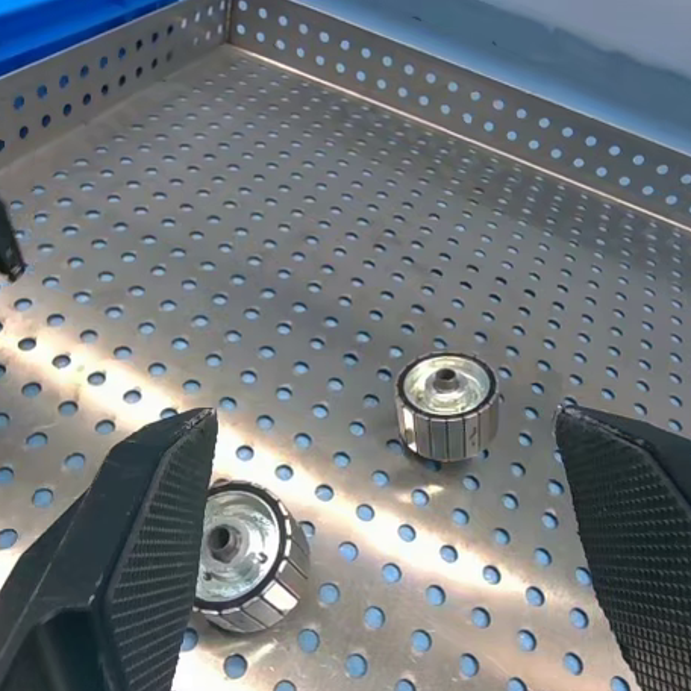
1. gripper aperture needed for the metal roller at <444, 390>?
3.7 centimetres, roughly.
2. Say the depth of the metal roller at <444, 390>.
The camera is 22.9 centimetres from the metal roller at <444, 390>.
